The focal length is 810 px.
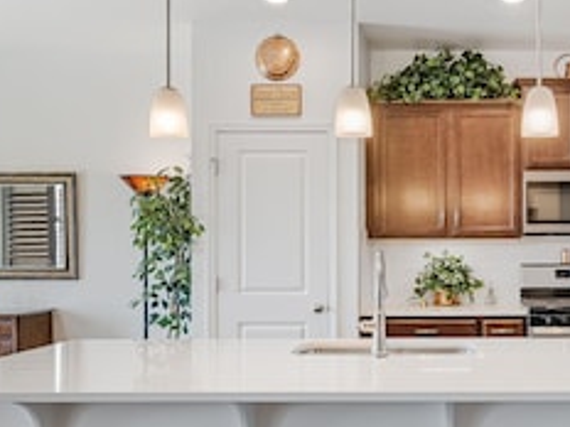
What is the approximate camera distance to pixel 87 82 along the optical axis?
641 cm

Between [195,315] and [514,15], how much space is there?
2691 mm

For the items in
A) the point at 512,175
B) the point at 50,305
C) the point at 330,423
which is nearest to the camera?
the point at 330,423

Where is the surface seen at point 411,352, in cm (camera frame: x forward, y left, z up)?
(309, -49, -54)

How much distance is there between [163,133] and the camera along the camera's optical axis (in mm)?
3211

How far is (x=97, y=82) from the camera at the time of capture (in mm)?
6393

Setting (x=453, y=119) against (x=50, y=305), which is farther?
(x=50, y=305)

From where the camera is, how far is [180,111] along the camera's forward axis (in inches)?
125

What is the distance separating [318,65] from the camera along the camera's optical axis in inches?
205

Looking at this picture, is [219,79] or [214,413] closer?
[214,413]

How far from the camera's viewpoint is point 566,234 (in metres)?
5.11

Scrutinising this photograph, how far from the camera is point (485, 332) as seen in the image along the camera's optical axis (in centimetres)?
494

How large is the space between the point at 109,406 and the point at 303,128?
269cm

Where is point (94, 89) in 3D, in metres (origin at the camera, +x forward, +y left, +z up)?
(6.40, 1.31, 0.89)

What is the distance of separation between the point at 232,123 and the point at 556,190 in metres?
2.13

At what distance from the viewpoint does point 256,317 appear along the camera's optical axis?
5273mm

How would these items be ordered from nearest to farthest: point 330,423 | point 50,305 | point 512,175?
point 330,423, point 512,175, point 50,305

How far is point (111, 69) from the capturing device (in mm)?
6389

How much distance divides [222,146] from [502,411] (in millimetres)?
3123

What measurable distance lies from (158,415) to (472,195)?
301 centimetres

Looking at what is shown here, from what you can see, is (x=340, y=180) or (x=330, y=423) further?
(x=340, y=180)

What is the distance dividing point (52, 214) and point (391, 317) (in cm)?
274

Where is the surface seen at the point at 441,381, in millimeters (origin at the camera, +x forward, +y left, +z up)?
(2369, -463, -502)
